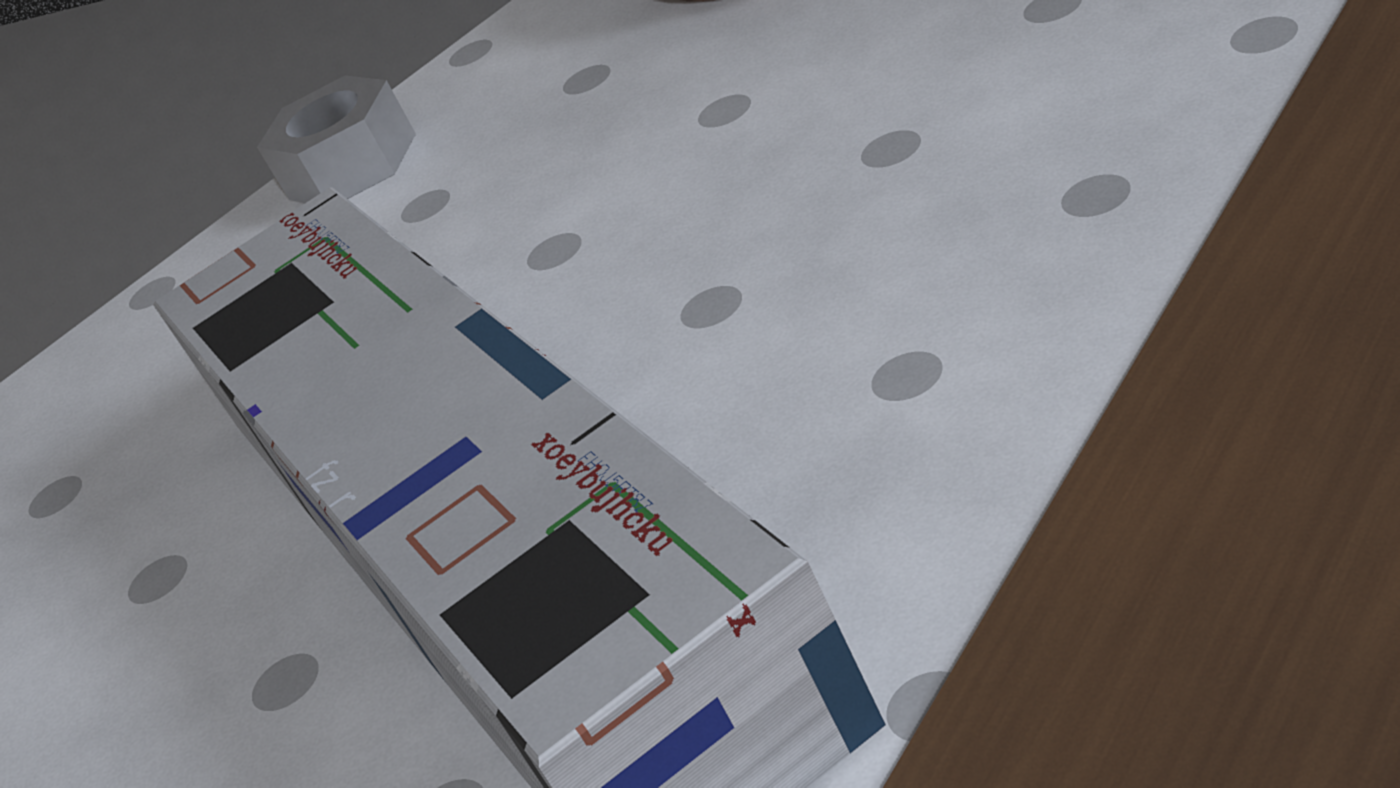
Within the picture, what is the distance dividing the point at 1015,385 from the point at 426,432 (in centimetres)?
9.9

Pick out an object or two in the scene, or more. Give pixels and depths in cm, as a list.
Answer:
- nut (337, 139): 45.8 cm

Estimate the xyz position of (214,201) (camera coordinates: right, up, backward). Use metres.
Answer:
(-0.691, 0.274, -2.631)

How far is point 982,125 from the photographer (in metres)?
0.381

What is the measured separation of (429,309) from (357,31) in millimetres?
2697

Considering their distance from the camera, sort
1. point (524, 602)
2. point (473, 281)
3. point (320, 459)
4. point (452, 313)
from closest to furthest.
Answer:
point (524, 602)
point (320, 459)
point (452, 313)
point (473, 281)

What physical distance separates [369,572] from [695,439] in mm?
68

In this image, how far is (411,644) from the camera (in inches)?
12.67

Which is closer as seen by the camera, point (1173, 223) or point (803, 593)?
point (803, 593)

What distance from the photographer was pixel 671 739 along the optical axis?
246 mm

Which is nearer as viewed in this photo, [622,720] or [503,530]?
[622,720]

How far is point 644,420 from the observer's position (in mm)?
347

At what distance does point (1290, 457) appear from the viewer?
27.5 centimetres

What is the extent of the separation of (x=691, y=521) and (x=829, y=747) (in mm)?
38

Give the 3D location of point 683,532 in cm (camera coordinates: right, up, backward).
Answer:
(-0.2, -1.9, -25.9)

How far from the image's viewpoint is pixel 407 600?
271 millimetres

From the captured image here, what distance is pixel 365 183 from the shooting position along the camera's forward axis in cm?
46.6

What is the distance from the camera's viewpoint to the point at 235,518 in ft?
1.226
